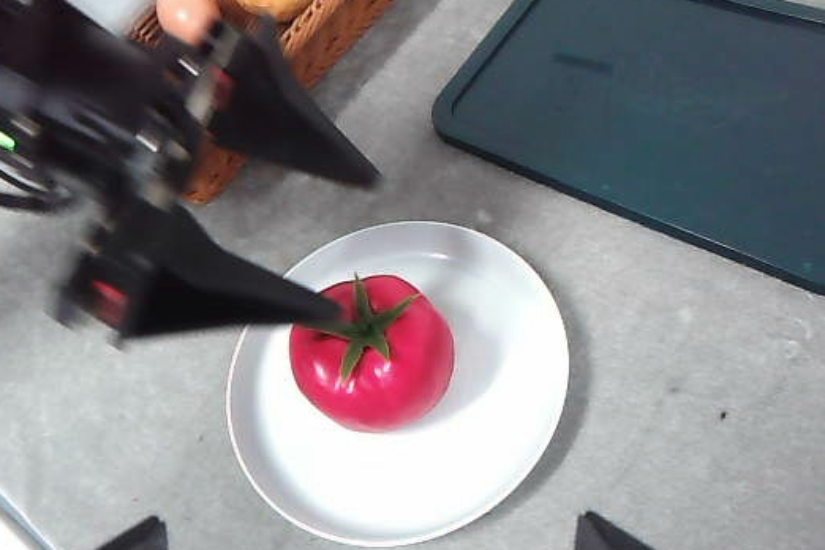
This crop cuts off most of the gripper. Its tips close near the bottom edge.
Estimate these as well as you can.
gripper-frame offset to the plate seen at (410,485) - 1.9 centimeters to the right, 11.5 centimeters down, 21.0 centimeters forward.
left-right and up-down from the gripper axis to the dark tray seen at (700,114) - 18.3 centimeters to the right, 5.8 centimeters up.
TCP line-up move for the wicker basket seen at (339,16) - 2.1 centimeters to the left, 11.6 centimeters up.
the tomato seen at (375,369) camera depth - 32.7 centimeters.
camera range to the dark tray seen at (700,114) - 39.8 centimeters.
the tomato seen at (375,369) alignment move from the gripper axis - 0.1 centimeters to the right, 4.8 centimeters down.
